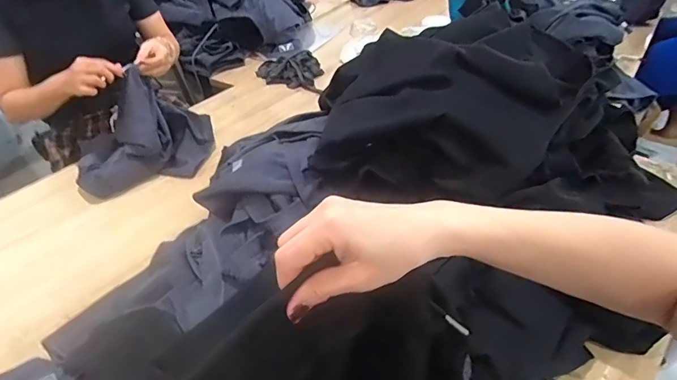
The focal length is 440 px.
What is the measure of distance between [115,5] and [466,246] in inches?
44.30

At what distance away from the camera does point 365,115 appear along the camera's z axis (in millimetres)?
666

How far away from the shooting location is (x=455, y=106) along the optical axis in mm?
611

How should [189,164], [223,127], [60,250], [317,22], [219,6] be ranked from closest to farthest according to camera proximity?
[60,250], [189,164], [223,127], [219,6], [317,22]

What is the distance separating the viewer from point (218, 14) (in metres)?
1.437

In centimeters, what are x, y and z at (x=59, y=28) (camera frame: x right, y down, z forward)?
(-67.1, -38.8, 104.6)

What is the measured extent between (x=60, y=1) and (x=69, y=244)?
23.16 inches

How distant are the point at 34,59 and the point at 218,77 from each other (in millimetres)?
543

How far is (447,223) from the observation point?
12.31 inches

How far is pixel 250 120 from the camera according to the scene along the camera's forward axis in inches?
45.42

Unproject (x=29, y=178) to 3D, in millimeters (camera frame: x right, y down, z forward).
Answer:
(-1697, -64, 2392)

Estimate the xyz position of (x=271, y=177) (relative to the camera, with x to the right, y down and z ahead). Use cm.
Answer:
(-11.4, -2.2, 74.3)

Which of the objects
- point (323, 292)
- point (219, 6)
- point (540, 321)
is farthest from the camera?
point (219, 6)

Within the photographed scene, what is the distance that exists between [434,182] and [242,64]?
3.540ft

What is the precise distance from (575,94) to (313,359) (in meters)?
0.555

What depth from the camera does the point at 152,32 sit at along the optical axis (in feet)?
3.929

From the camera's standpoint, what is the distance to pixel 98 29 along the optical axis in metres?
1.082

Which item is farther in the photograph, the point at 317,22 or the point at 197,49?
the point at 317,22

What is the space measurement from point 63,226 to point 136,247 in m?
0.197

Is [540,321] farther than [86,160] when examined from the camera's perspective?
No

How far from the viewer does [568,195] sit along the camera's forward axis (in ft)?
1.958

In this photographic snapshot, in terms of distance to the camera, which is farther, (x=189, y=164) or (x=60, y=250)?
(x=189, y=164)

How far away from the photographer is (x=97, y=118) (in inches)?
44.36
